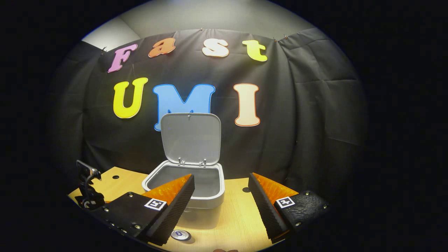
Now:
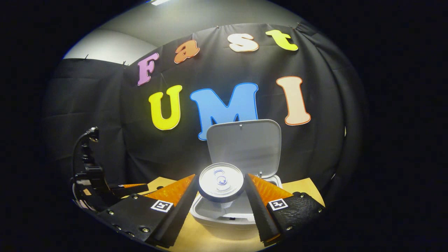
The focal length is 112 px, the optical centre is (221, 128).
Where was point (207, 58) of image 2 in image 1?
[178, 57]
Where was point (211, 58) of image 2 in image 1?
[181, 58]
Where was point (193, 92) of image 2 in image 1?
[156, 86]
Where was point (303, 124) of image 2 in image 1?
[252, 126]
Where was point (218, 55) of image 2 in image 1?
[188, 56]
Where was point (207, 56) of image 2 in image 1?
[179, 55]
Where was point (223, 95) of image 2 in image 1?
[182, 92]
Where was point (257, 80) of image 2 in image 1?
[216, 83]
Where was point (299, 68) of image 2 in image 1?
[259, 77]
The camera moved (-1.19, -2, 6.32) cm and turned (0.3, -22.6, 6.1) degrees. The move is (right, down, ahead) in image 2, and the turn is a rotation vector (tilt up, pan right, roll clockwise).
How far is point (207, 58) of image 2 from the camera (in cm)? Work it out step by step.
In image 1: (178, 57)
Lens distortion: too large to triangulate
Depth ≈ 54.8 cm
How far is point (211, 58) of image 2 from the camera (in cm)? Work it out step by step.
In image 1: (181, 58)
Lens distortion: too large to triangulate
Depth ≈ 54.2 cm
